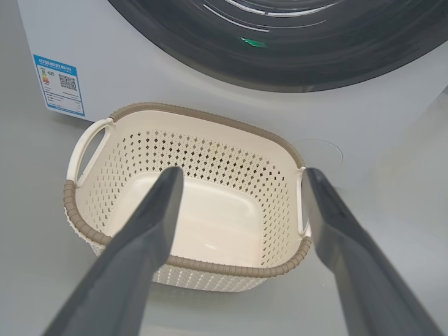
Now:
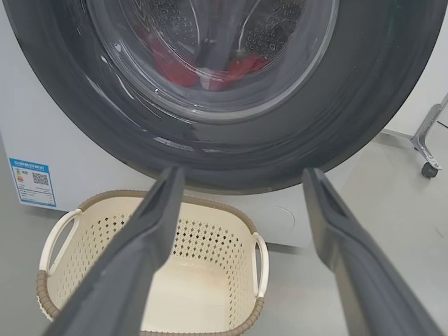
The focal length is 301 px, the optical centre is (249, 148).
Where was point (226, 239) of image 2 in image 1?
[266, 171]
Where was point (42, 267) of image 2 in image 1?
[70, 177]
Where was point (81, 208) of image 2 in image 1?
[113, 118]
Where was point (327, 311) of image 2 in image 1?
hidden
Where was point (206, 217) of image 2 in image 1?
[245, 144]
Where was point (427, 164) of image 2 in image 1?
out of view
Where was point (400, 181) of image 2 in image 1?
out of view
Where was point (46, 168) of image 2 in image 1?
[74, 70]
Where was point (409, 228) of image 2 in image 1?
out of view
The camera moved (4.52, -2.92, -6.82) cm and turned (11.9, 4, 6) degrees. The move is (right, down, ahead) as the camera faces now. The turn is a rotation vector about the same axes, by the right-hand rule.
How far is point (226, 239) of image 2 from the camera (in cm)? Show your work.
In image 1: (266, 171)
Lens distortion: small
With the camera's turn undone = (266, 171) rotated by (-11.9, -4, -6) degrees = (251, 235)
Disparity in x = 251 - 226 = 25 px
Pixels from centre = 251 - 249 = 2 px
Depth = (focal length * move right - pixels from centre * move ahead) / disparity = (301 * 4.52 - 2 * (-6.82)) / 25 = (1360.52 - (-13.64)) / 25 = 1374.16 / 25 = 55.0 cm
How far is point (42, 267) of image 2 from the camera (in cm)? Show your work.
In image 1: (70, 177)
Lens distortion: too large to triangulate
Estimated depth: about 35.4 cm
